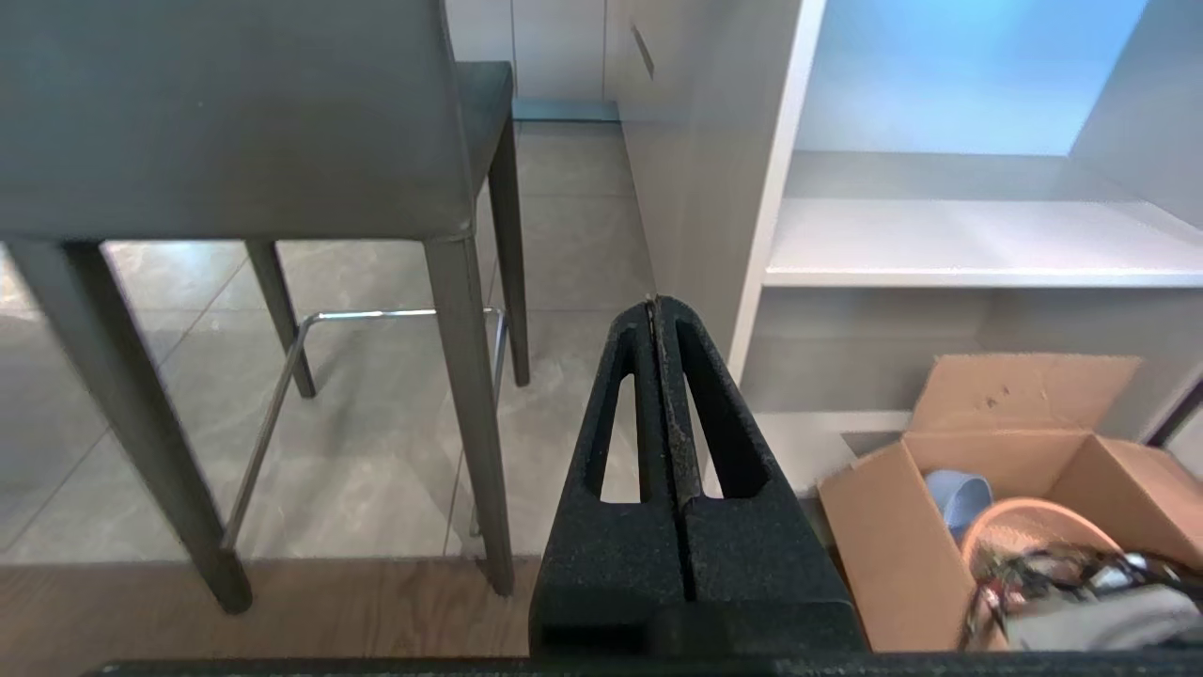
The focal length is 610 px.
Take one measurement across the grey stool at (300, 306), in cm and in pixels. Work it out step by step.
Actual size ≈ 63.5 cm
Edges: (40, 306), (524, 306)
Apparent size = 524 − 40 = 484 px
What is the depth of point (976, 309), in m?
1.11
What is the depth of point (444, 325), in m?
0.57
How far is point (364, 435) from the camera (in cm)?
106.5
